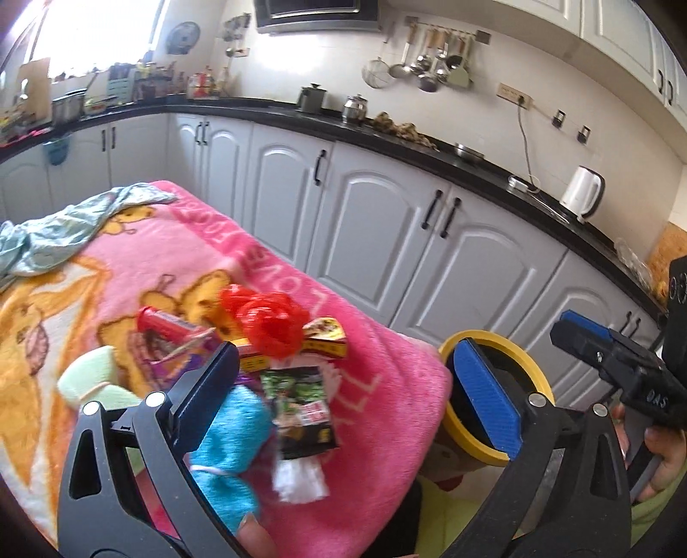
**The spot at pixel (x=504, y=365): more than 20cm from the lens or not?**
Yes.

